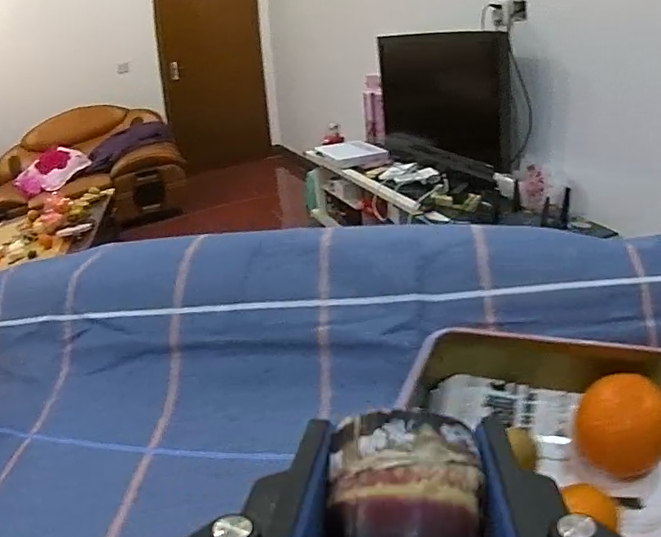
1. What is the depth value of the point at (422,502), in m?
0.08 metres
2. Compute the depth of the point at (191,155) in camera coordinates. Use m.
4.13 metres
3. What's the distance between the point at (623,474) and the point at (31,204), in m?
3.34 metres
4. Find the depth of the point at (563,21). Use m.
1.21 metres
